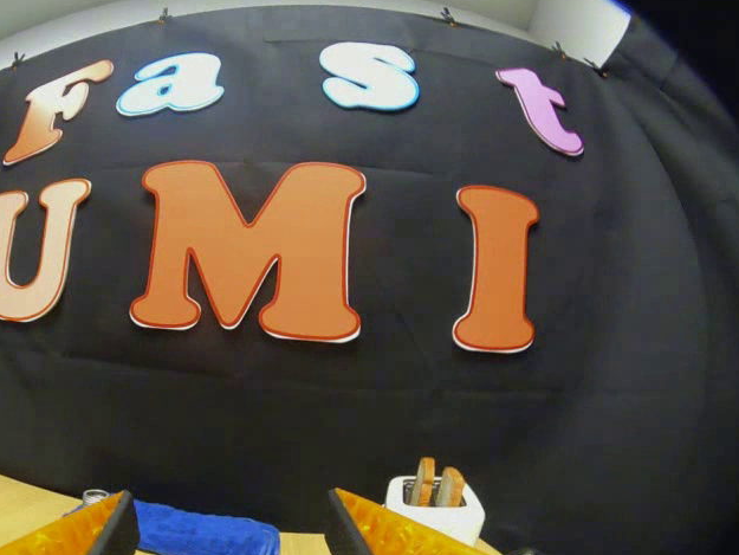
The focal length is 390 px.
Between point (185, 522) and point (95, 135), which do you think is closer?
point (185, 522)

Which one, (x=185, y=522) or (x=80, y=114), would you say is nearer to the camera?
(x=185, y=522)

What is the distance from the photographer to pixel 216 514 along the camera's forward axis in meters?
0.468

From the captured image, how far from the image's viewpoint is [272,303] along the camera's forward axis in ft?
1.756

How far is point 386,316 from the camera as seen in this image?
0.566 meters

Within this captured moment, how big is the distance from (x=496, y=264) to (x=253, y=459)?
0.518 meters

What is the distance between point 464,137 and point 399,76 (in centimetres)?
20.4

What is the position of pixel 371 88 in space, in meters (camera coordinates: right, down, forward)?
(0.042, -0.426, 0.684)

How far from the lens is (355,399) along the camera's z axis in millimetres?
540

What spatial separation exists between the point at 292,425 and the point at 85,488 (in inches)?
15.78

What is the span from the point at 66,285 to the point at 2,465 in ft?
1.461

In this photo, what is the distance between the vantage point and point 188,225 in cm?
53.6

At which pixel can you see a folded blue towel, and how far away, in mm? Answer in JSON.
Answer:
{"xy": [207, 535], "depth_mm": 392}

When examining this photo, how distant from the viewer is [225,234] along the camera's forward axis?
0.543m

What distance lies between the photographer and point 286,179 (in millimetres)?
587

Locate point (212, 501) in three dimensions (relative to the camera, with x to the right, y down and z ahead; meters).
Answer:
(-0.224, 0.406, 0.470)

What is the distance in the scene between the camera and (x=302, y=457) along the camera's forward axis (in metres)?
0.515
